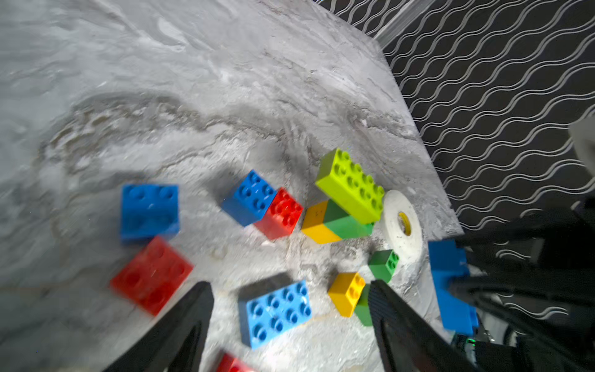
If a function returns true when its first argument is nearer the camera, does `check(the white tape roll, the light blue oblong brick at 276,312)` return true?

No

Sweeping sideways from the photo's centre, which direction gets you to the edge without ever passing the white tape roll, left or right?

Left

If the white tape roll were knocked directly away from the light blue oblong brick at 276,312, would it slide toward the right or left edge of the picture?

Right

